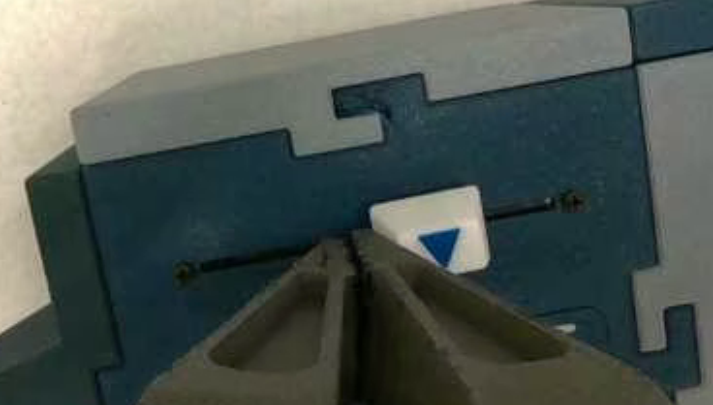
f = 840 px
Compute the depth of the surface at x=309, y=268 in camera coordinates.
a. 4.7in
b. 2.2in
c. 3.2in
a
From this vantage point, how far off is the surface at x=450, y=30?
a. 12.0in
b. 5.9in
b
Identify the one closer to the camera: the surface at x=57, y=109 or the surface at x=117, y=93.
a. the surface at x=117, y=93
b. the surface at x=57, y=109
a
